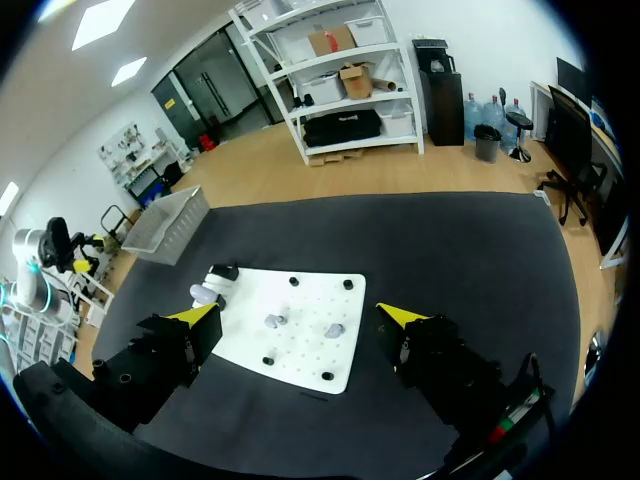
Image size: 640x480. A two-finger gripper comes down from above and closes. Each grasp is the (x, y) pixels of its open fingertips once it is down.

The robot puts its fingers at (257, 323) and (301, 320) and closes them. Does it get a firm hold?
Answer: Yes

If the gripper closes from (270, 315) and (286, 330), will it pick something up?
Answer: Yes

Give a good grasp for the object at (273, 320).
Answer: [[261, 334], [296, 310]]

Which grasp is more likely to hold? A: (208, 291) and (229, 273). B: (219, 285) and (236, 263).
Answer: B

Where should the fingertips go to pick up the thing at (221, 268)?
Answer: [[223, 285], [230, 264]]

